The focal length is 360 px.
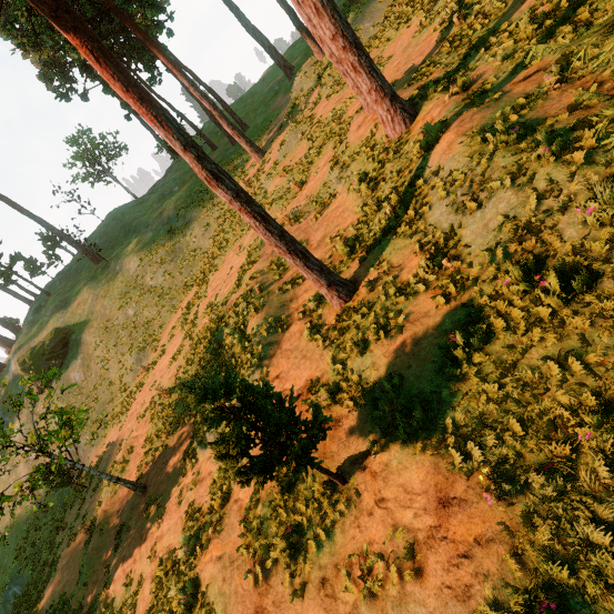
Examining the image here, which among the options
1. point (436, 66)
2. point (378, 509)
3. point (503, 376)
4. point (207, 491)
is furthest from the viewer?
point (436, 66)

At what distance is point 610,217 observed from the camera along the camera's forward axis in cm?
485

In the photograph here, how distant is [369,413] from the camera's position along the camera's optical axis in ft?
23.5

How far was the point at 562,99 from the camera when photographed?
24.0 ft

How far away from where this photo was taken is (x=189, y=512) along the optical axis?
11.3 meters

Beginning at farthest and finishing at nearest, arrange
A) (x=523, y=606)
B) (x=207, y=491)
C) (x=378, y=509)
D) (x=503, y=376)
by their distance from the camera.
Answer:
(x=207, y=491)
(x=378, y=509)
(x=503, y=376)
(x=523, y=606)

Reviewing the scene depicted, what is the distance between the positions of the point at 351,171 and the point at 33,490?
17.1 m

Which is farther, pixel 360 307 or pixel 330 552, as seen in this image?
pixel 360 307

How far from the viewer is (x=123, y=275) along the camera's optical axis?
36919 millimetres

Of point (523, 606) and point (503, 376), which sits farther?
point (503, 376)

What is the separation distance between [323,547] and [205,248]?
28.5 metres

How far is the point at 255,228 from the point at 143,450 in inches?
613

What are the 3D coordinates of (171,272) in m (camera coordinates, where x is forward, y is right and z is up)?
(32.26, -12.29, 3.06)

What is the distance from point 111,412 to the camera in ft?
94.5

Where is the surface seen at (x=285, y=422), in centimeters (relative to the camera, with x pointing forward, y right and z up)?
(584, -35, -193)

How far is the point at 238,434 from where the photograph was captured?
5.72 meters

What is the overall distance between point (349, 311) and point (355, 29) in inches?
954

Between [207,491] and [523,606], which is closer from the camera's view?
[523,606]

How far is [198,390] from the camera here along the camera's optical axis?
524 cm

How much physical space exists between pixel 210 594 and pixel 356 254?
9515 millimetres

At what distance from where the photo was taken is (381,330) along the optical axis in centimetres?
776

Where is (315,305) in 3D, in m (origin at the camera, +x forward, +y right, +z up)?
(11.23, 0.27, 0.02)

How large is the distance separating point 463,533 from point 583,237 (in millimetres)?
4522
